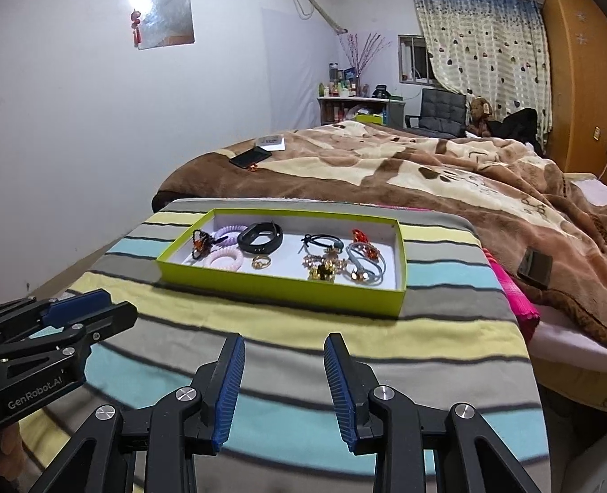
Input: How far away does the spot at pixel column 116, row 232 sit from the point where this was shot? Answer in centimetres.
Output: 134.3 cm
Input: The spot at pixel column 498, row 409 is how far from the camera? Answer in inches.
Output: 5.9 in
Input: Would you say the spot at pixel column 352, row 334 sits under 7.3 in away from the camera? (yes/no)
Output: no
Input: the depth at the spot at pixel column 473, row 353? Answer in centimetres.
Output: 20.1 cm
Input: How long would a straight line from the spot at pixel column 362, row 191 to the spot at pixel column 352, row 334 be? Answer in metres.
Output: 0.523 m
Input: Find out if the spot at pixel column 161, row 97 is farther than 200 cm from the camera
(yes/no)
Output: no
